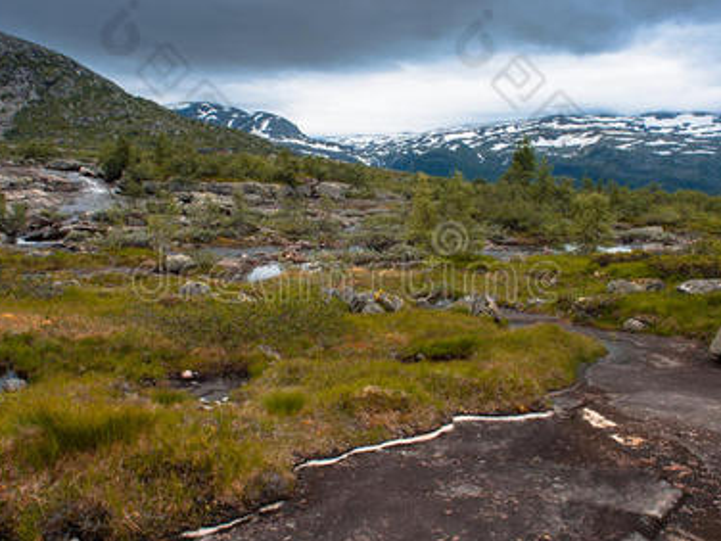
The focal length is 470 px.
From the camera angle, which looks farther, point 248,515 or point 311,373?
point 311,373

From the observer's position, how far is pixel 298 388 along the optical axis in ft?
41.9

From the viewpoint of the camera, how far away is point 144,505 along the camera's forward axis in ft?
23.9

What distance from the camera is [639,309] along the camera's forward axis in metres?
25.3

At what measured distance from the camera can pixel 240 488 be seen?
7792mm

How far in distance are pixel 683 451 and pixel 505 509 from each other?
477 cm

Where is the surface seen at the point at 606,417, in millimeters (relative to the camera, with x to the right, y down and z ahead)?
(6248, 3725, 11963)

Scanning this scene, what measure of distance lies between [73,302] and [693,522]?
27314 millimetres

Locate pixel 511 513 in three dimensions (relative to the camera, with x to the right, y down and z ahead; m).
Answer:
(2.38, 3.85, 7.50)

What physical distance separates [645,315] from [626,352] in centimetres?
598

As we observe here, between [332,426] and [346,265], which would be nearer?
[332,426]

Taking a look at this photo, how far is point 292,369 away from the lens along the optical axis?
15676 mm

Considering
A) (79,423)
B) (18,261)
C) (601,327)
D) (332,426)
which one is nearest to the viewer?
(79,423)

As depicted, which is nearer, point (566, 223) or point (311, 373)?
point (311, 373)

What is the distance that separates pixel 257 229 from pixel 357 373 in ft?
203

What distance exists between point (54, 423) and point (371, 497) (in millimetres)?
5924

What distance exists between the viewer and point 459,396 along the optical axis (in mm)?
12485

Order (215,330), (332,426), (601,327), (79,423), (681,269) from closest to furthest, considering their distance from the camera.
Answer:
1. (79,423)
2. (332,426)
3. (215,330)
4. (601,327)
5. (681,269)

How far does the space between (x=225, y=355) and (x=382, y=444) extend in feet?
30.8

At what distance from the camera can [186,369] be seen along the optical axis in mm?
16998

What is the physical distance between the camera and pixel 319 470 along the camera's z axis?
9.01m

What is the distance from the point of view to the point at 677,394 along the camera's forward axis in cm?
1399

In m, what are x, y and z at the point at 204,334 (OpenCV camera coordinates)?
(-6.36, 2.61, 18.91)
